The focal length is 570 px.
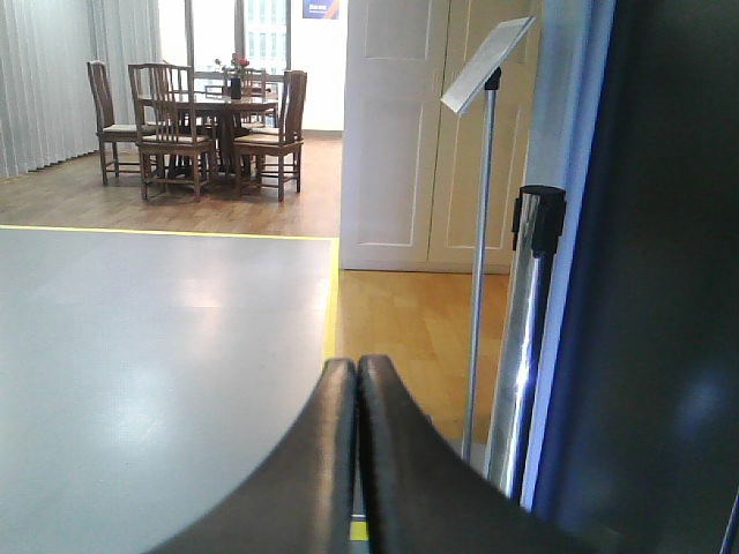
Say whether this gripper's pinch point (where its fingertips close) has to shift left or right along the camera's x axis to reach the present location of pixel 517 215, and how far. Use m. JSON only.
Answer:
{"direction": "right", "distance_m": 0.264}

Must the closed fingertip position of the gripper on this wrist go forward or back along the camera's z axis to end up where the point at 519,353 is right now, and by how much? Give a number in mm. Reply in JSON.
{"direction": "forward", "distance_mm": 879}

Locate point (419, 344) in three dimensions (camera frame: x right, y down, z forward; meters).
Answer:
(0.267, 0.390, 2.469)

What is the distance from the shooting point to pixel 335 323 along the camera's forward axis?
2654 mm

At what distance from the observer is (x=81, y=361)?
2.208 meters

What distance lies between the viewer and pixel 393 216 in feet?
10.810

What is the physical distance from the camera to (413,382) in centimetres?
219.1

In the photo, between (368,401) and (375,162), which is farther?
(375,162)

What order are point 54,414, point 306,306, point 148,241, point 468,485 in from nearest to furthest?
point 468,485
point 54,414
point 306,306
point 148,241

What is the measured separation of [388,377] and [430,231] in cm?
322.5

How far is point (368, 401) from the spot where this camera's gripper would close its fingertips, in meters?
0.026

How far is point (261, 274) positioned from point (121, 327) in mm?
884

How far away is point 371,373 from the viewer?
106mm

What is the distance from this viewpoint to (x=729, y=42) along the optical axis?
0.713m

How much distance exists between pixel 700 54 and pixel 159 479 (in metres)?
1.565

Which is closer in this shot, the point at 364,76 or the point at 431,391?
the point at 431,391

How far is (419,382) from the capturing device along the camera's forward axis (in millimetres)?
2168

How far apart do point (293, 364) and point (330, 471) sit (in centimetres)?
219.4

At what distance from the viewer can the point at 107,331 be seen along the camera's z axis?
2.448 m

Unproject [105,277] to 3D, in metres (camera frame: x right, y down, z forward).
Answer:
(-1.350, 0.120, 3.043)

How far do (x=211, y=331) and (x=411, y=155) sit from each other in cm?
145.8

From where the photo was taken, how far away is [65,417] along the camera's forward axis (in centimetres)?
187.5

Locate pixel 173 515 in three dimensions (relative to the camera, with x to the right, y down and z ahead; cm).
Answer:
(-48.1, 67.8, 148.9)

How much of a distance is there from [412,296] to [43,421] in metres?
1.772

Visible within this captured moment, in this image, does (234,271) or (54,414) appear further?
(234,271)

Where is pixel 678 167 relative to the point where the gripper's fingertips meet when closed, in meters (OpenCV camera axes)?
(0.432, -0.149, 0.652)

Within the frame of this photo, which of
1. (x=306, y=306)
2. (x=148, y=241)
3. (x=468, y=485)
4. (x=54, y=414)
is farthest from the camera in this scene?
(x=148, y=241)
